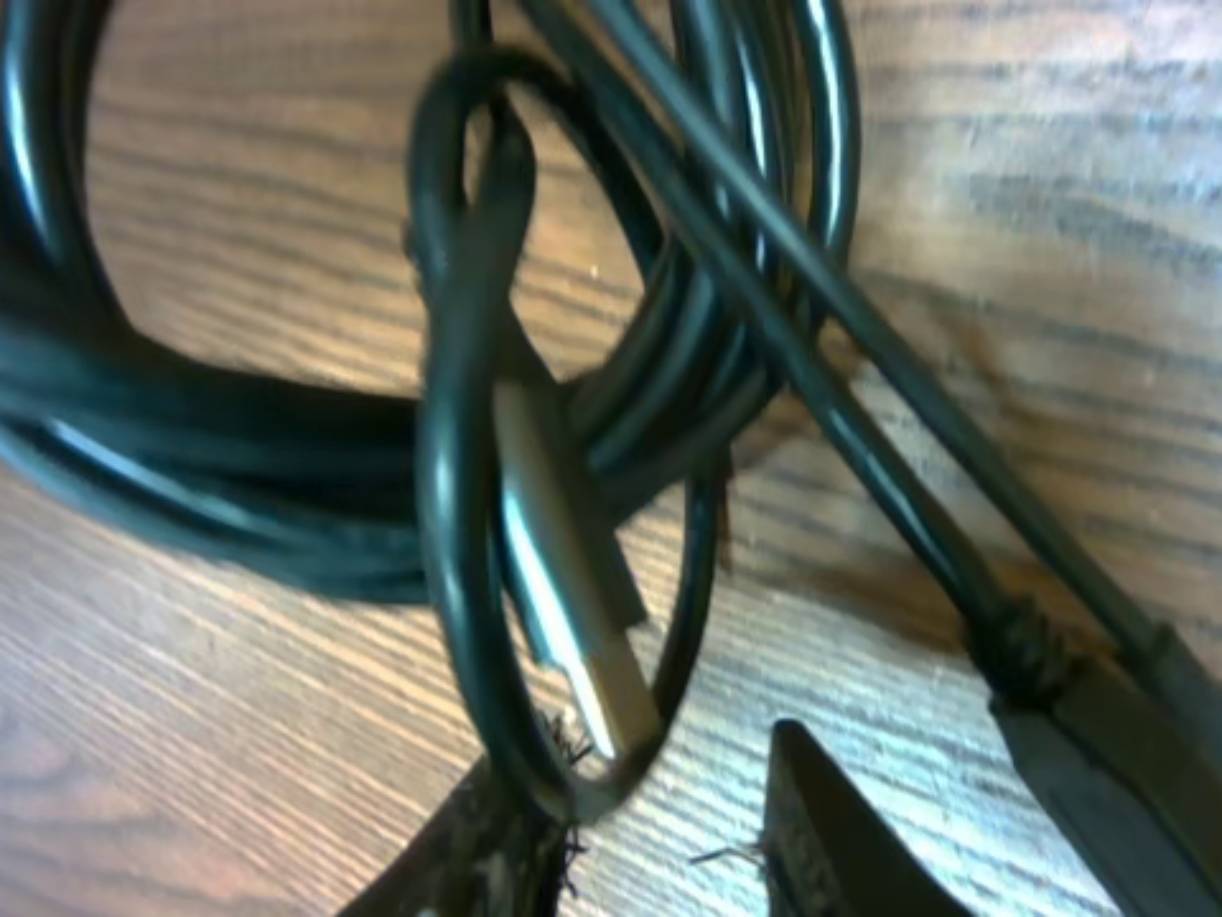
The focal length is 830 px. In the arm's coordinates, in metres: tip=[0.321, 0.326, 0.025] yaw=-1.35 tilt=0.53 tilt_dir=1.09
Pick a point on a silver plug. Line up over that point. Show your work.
Silver plug: pixel (584, 625)
Going straight down, the gripper lands at: (765, 668)
Offset right in the picture ≈ 0.004 m
Offset up in the picture ≈ 0.025 m
Picture right, in the arm's axes = (cos(yaw), sin(yaw)) = (cos(-1.35), sin(-1.35)) = (0.219, -0.976)
Picture up, in the arm's axes = (-sin(yaw), cos(yaw)) = (0.976, 0.219)
Move = offset right × picture right + offset up × picture up = 0.004 × (0.219, -0.976) + 0.025 × (0.976, 0.219) = (0.025, 0.002) m
Goal = tip + move = (0.321, 0.326) + (0.025, 0.002) = (0.346, 0.328) m
Distance to move = √(0.025² + 0.002²) = 0.025 m
Already lined up (within 0.02 m)? 0.025 ≥ 0.02, so no
